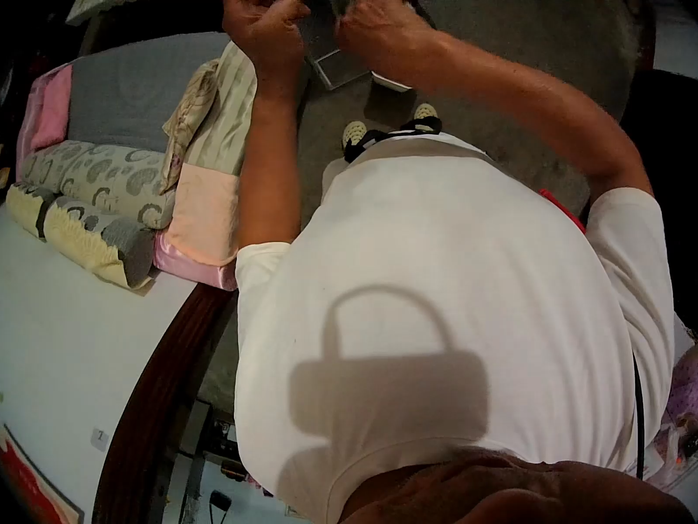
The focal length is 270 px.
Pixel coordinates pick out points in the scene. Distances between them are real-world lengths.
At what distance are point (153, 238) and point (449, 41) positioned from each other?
0.986m

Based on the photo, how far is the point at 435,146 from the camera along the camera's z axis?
0.957 ft

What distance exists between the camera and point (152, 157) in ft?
2.629

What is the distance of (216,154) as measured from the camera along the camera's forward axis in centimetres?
66.4

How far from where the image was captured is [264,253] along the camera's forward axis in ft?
1.024

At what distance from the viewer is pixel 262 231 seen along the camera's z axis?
311 mm

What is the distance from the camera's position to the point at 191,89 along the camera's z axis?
1.815ft

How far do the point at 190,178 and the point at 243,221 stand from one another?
1.820ft

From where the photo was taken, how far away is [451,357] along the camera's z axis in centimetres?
13.0

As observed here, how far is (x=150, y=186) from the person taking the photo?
2.279ft

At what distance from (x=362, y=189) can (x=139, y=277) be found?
87.6 cm

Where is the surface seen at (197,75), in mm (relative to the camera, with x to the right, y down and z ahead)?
(-447, -536, 544)

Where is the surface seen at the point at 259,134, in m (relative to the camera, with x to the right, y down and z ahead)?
(-0.097, -0.135, 0.252)

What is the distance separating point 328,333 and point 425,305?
0.068 m

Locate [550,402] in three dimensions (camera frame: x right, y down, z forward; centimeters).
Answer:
(10.9, 7.6, 10.1)

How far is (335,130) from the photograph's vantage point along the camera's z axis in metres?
1.167
